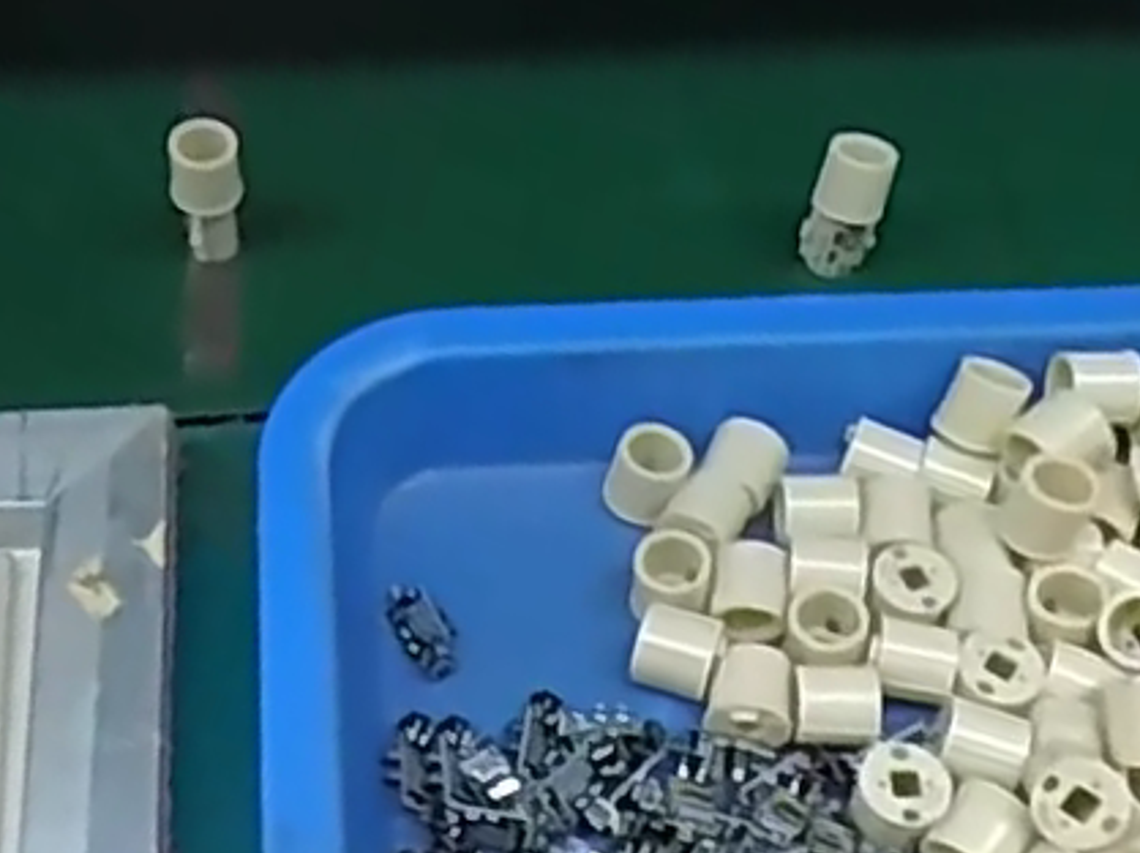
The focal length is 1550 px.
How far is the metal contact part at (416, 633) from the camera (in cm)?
38.2
